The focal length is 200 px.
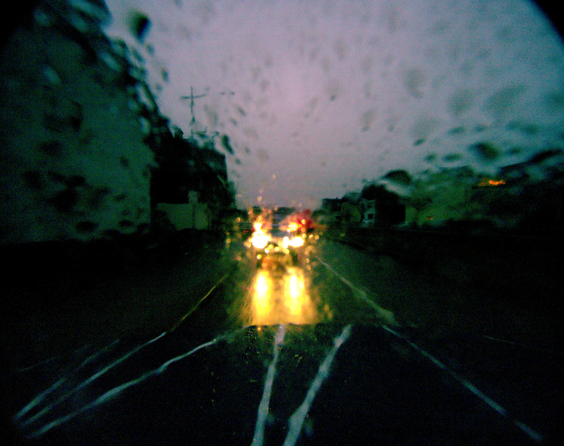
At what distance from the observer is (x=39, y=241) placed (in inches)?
252

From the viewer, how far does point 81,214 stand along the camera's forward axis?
24.9ft

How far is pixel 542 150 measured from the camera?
21.0 m

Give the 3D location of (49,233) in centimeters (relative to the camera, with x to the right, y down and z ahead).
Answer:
(-785, 28, 665)

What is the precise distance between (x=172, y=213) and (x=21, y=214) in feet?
44.6

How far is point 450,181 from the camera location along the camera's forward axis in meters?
26.5

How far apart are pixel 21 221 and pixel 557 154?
123ft

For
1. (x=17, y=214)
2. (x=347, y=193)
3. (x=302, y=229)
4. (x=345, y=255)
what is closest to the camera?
(x=17, y=214)

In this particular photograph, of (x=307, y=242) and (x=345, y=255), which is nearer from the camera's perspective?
(x=345, y=255)

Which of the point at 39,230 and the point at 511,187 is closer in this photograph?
the point at 39,230

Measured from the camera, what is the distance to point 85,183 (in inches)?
308

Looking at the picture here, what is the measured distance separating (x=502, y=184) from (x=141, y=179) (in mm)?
38100

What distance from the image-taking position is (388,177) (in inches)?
1859

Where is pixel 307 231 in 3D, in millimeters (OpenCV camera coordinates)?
(2329, 613, 18638)

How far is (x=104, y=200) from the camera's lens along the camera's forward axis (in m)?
8.63

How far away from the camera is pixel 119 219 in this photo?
9390 millimetres

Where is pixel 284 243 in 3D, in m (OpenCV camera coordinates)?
(0.04, 0.73, 8.01)

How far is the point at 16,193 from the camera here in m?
5.83

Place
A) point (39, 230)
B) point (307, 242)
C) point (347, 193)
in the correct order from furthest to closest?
point (347, 193) > point (307, 242) > point (39, 230)

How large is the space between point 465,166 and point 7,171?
39.9m

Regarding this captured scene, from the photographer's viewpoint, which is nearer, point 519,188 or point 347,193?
point 519,188

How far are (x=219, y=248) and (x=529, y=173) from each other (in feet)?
109

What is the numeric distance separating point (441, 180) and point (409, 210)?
7097 mm
